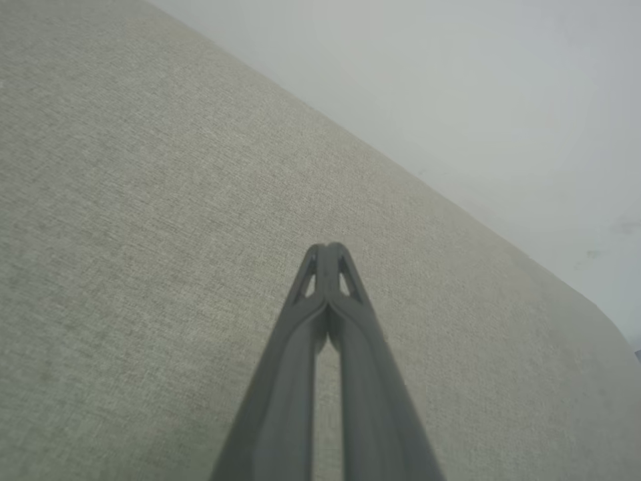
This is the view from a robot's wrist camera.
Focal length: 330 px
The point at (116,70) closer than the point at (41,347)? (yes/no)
No.
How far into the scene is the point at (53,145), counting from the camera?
19 cm.
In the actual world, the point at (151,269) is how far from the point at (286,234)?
9 cm.
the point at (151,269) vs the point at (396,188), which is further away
The point at (396,188).
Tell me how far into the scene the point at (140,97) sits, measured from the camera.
25 cm.
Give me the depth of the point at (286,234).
24 cm.
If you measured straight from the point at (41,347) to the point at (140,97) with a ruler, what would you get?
19 cm.
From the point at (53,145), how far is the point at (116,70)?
11 cm.
